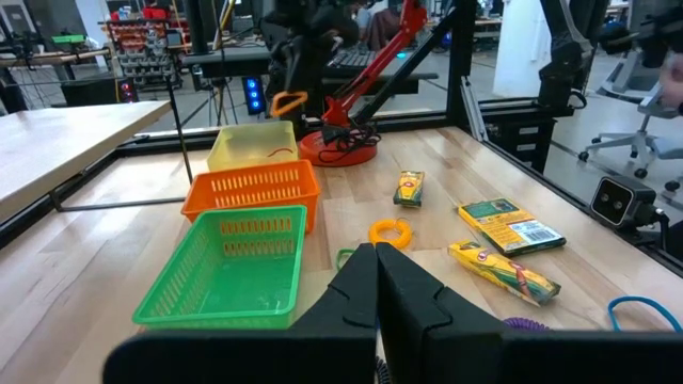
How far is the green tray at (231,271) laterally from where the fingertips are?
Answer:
left 5.1 in
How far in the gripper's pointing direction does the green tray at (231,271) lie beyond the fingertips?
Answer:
8.5 in
